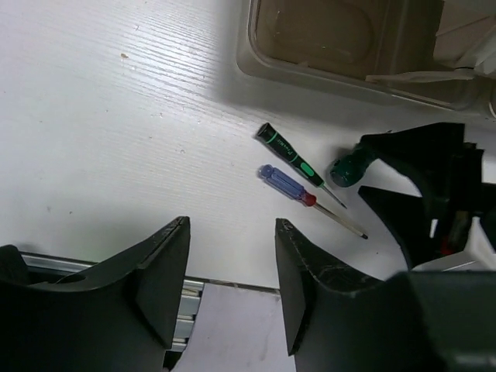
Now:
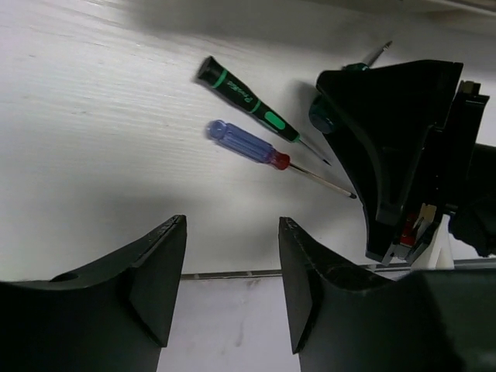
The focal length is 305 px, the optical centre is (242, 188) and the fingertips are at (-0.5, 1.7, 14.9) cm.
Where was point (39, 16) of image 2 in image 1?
[169, 92]
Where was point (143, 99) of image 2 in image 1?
[220, 146]
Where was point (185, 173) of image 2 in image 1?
[239, 201]
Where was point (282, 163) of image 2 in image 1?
[310, 201]
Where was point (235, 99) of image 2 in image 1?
[280, 152]
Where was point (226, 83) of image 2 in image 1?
[276, 140]
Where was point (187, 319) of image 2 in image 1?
[224, 324]
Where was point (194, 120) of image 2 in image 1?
[251, 163]
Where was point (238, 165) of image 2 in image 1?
[277, 199]
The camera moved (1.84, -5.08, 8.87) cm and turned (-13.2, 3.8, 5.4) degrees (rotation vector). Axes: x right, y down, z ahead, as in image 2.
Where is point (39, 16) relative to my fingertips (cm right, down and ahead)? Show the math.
In image 1: (169, 92)
Lens distortion: small
Without the rotation = (169, 92) rotated by (13.2, -3.8, -5.4) degrees = (125, 14)
Parallax in x = 125 − 39 = 86 px
Pixels from centre = 125 − 242 = -117 px
Depth = (focal length × move right − pixels from centre × move ahead) ÷ parallax = (305 × 1.84 − (-117) × 8.87) ÷ 86 = (561.2 − (-1037.79)) ÷ 86 = 1598.99 ÷ 86 = 18.6 cm
Right of the camera ≈ -12.5 cm
Down from the camera ≈ -10.6 cm
From the fingertips = (right, down, depth) − fingertips = (-12.5, -10.6, 18.6) − (-0.5, 1.7, 14.9) = (-12.0, -12.3, 3.7) cm
Between the fingers? no
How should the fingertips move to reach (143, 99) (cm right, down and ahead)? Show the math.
In image 1: (220, 146)
Lens distortion: small
Without the rotation = (220, 146) rotated by (13.2, -3.8, -5.4) degrees = (190, 74)
Parallax in x = 190 − 143 = 47 px
Pixels from centre = 190 − 242 = -52 px
Depth = (focal length × move right − pixels from centre × move ahead) ÷ parallax = (305 × 1.84 − (-52) × 8.87) ÷ 47 = (561.2 − (-461.24)) ÷ 47 = 1022.44 ÷ 47 = 21.8 cm
Right of the camera = (x − centre x) × depth ÷ focal length = (143 − 242) × 21.8 ÷ 305 = -7.1 cm
Down from the camera = (y − centre y) × depth ÷ focal length = (99 − 188) × 21.8 ÷ 305 = -6.4 cm
From the fingertips = (right, down, depth) − fingertips = (-7.1, -6.4, 21.8) − (-0.5, 1.7, 14.9) = (-6.6, -8.1, 6.9) cm
Between the fingers? no
